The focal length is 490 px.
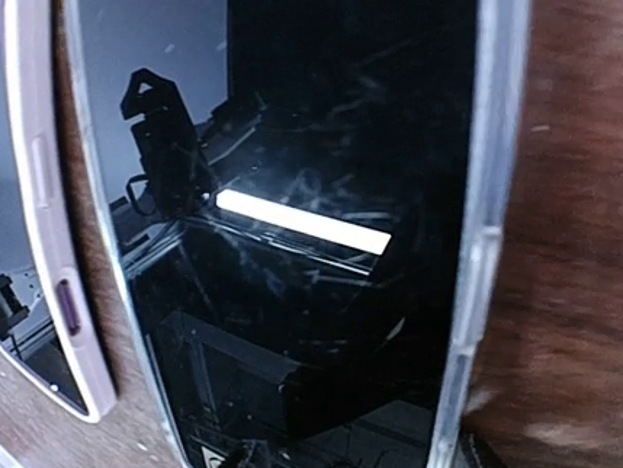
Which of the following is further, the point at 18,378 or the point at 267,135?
the point at 18,378

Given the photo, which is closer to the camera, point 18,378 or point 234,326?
point 234,326

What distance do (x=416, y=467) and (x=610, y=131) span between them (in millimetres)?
74

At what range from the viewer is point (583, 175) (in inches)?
2.39

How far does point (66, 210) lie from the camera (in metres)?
0.116

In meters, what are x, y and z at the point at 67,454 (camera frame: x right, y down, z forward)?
(-0.135, 0.121, 0.231)

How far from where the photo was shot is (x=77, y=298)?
12.6cm

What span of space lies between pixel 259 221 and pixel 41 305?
0.288 ft

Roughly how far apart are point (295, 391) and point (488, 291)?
47mm

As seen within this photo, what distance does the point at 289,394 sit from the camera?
0.322 ft

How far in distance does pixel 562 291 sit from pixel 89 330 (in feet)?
0.407

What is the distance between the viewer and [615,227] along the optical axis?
61mm

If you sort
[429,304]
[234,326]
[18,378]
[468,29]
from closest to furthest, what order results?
[468,29], [429,304], [234,326], [18,378]

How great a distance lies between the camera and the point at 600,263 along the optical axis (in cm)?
6.4

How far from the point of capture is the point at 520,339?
7.6 cm

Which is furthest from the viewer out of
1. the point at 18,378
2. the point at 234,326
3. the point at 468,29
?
the point at 18,378

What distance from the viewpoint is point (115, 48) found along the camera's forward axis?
0.078 meters

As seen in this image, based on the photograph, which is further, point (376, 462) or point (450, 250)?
point (376, 462)

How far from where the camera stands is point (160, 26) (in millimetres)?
72

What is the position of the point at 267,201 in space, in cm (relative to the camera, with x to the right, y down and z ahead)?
(-0.7, -0.5, 7.8)

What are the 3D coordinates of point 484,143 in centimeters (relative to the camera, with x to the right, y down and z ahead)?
(2.2, -1.1, 5.9)

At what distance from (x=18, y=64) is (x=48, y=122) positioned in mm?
16

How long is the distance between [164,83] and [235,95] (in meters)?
0.014
